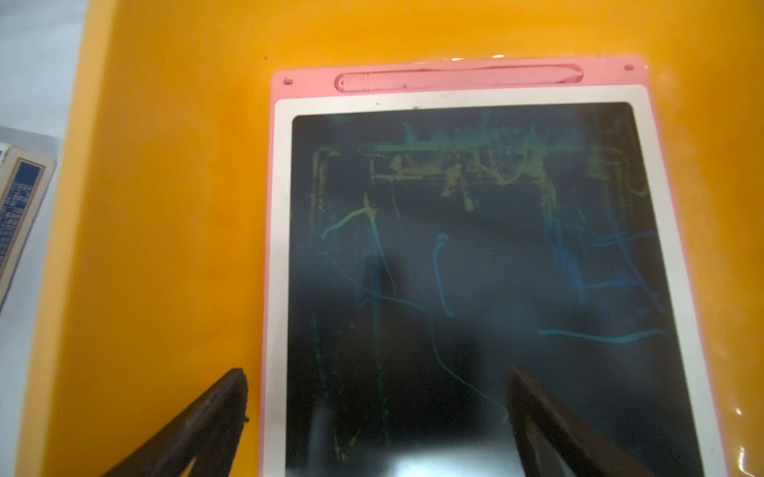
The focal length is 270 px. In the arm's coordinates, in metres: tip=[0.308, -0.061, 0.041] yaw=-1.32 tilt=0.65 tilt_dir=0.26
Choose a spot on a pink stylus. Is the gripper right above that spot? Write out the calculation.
Pink stylus: pixel (458, 77)
Spot straight below the gripper: (379, 365)
Gap right in the image ≈ 0.041 m
Gap up in the image ≈ 0.127 m
Image right, in the arm's axes = (cos(yaw), sin(yaw)) = (cos(-1.32), sin(-1.32)) = (0.248, -0.969)
Image up, in the arm's axes = (-sin(yaw), cos(yaw)) = (0.969, 0.248)
Move = gap right · image right + gap up · image up = 0.041 · (0.248, -0.969) + 0.127 · (0.969, 0.248) = (0.133, -0.008) m
Goal = tip + move = (0.308, -0.061) + (0.133, -0.008) = (0.441, -0.069) m
Length of the move = √(0.133² + (-0.008)²) = 0.133 m
Lined up (within 0.02 m)? 0.133 ≥ 0.02, so no
